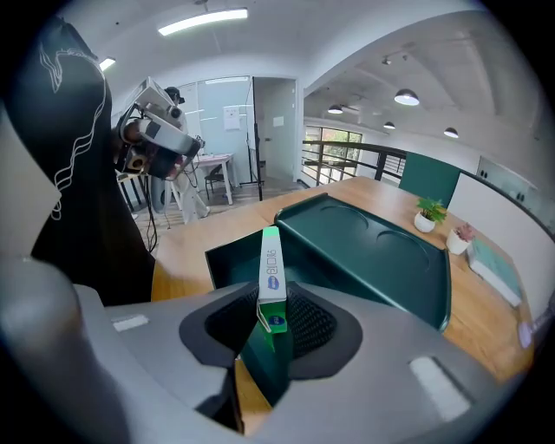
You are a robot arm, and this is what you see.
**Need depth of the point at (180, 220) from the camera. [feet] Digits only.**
6.1

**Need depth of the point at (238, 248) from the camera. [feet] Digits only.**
0.6

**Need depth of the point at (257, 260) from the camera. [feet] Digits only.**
0.7

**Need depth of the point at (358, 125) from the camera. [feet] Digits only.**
12.7

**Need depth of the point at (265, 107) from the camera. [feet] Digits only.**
8.4

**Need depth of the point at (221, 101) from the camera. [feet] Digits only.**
6.4

